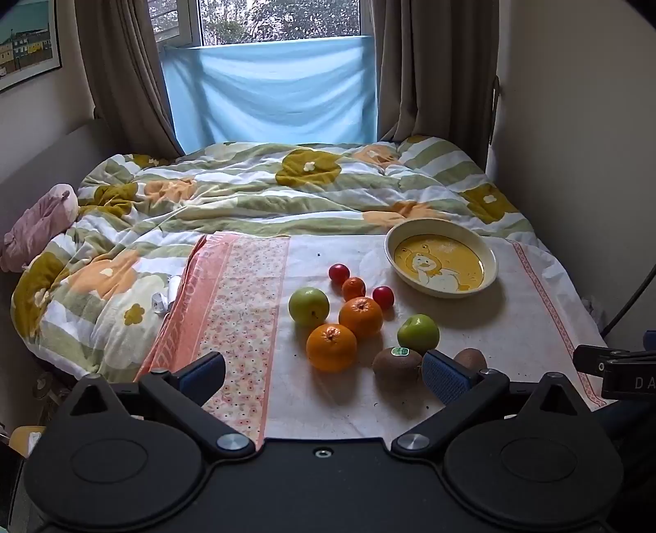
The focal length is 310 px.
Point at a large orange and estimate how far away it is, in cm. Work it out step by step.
Position in the image: (331, 347)
Opposite edges: (306, 348), (356, 348)
Apparent span = 356 - 306 = 50 px
Real span: about 6.0 cm
Depth = focal length * real span / apparent span = 310 * 6.0 / 50 = 37.2 cm
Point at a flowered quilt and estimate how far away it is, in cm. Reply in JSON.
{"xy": [83, 311], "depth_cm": 66.3}
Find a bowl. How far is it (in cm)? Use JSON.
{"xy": [415, 226], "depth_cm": 55.1}
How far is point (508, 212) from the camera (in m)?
0.885
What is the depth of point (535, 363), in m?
0.354
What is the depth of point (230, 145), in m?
1.329
